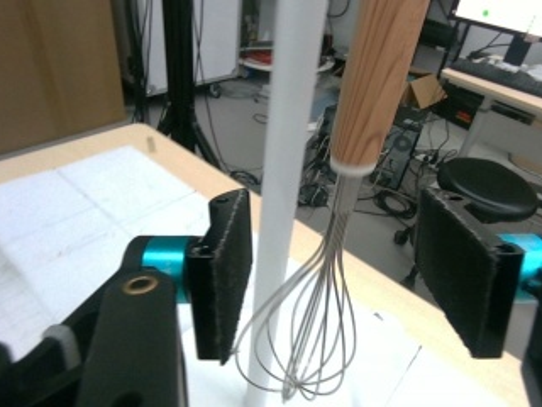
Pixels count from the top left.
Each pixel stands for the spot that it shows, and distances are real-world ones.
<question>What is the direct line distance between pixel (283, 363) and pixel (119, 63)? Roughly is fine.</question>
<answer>approx. 212cm</answer>
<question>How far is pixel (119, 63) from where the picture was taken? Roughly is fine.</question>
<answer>approx. 207cm</answer>
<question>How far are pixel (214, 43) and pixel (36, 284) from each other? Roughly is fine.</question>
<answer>approx. 228cm</answer>
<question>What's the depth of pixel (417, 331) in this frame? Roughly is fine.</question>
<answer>approx. 42cm</answer>
